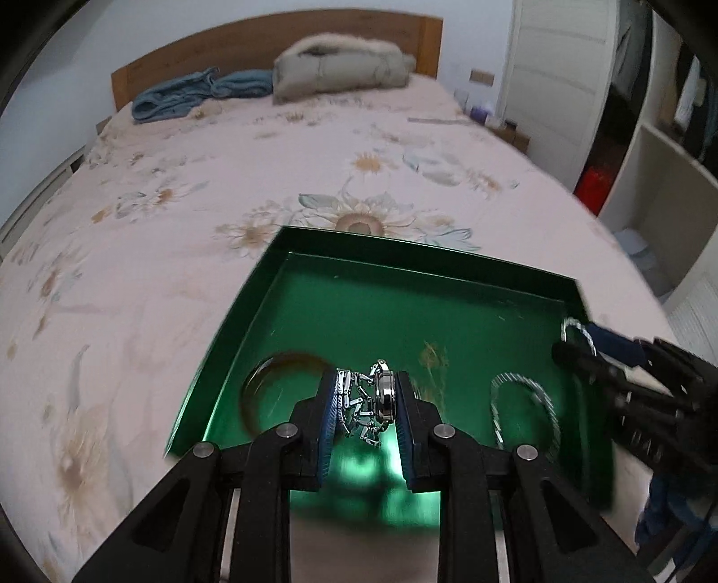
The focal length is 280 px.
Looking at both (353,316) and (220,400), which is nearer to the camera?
(220,400)

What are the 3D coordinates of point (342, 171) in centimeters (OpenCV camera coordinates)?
(-3.6, -20.8, 39.5)

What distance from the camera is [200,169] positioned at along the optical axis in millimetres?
427

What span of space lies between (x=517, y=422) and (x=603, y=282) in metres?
0.25

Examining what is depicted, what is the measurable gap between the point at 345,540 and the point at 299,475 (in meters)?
0.11

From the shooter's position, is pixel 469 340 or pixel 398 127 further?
pixel 398 127

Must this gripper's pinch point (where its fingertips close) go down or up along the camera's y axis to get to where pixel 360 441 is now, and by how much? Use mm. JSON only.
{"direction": "down", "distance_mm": 53}

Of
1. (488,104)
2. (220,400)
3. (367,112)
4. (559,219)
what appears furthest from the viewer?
(488,104)

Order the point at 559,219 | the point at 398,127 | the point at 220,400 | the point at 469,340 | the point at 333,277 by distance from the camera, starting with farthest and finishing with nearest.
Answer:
the point at 398,127 > the point at 559,219 > the point at 333,277 > the point at 469,340 > the point at 220,400

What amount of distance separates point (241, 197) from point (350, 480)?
1.215ft

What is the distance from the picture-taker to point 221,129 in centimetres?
62.9

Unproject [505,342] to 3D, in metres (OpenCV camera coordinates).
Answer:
(0.120, 0.032, 0.214)

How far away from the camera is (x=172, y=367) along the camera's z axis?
0.18 m

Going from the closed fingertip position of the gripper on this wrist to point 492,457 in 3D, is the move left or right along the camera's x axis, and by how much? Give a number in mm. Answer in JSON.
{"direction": "right", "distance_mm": 38}

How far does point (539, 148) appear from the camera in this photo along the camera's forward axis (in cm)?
109.2

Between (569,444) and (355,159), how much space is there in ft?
1.60

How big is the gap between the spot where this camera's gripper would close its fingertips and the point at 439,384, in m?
0.09

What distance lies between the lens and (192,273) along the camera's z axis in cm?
24.8

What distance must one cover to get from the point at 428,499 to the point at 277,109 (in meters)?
1.05

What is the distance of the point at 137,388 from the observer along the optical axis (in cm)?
16.6

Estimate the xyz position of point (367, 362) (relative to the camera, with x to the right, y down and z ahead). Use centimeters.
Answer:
(0.1, 4.2, 20.2)

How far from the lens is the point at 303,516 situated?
0.13m

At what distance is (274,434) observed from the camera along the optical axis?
0.08 metres

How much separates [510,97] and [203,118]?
166.5cm

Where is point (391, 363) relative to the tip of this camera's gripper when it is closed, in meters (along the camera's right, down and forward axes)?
(0.020, 0.008, 0.071)

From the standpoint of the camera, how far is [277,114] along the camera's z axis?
687 mm

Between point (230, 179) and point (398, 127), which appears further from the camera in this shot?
point (398, 127)
